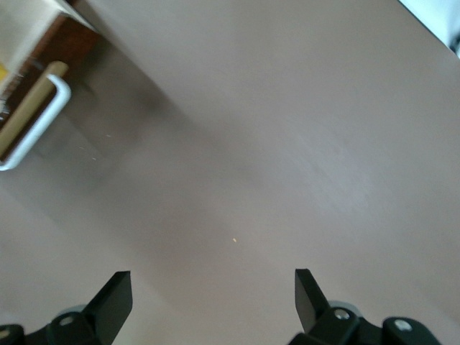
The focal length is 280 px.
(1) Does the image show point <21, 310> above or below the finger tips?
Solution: Below.
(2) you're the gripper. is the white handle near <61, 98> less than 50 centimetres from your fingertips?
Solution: Yes.
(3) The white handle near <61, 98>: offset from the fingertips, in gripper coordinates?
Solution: 23.0 centimetres to the left, 13.9 centimetres up, 25.0 centimetres forward.
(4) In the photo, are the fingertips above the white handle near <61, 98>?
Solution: No.
